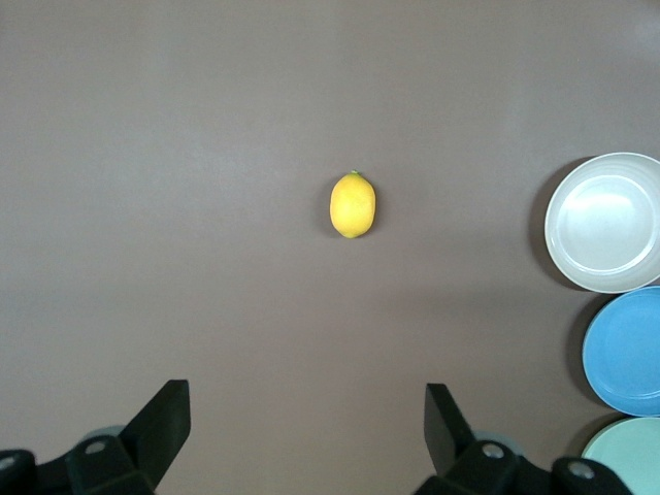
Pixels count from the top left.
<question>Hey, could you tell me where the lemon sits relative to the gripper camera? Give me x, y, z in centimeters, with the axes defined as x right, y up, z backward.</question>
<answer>(2.8, 7.4, -53.4)</answer>
